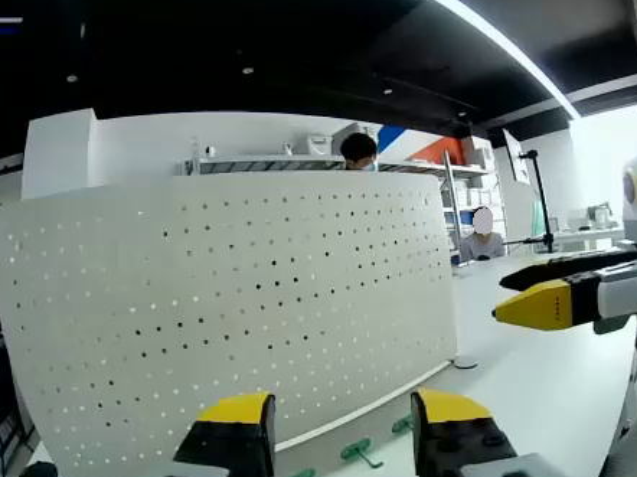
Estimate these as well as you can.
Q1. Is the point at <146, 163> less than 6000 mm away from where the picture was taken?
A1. Yes.

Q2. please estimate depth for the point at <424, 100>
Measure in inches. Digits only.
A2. 141.8

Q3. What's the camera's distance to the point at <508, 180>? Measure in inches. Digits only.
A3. 175.0

